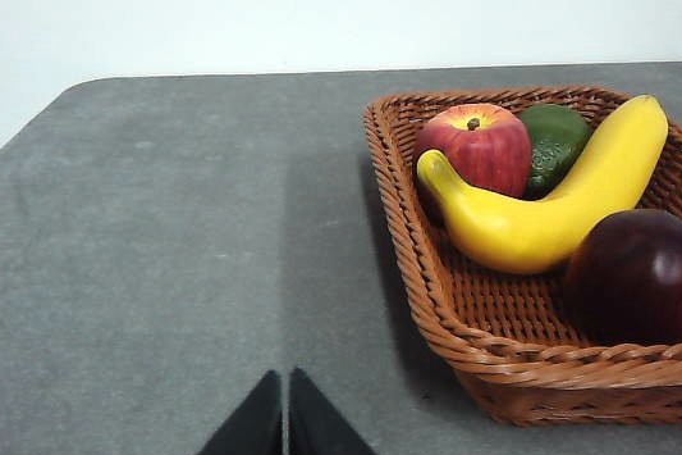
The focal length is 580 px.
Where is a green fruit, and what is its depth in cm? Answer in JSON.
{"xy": [559, 131], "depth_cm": 36.8}
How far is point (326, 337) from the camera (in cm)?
30.6
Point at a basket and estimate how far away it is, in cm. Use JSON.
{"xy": [527, 367], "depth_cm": 20.6}
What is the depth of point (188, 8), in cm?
66.1
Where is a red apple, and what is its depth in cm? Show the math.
Pixel: (483, 137)
Endpoints: (420, 132), (531, 156)
Size in pixels = sqrt((531 - 420)**2 + (156 - 132)**2) = 114 px
Actual size ~ 6.6 cm
Distance from the camera = focal length * actual size / size in pixels = 580 * 6.6 / 114 = 33.6 cm
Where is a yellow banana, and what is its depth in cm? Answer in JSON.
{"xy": [513, 236], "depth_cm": 29.7}
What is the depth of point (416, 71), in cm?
69.0
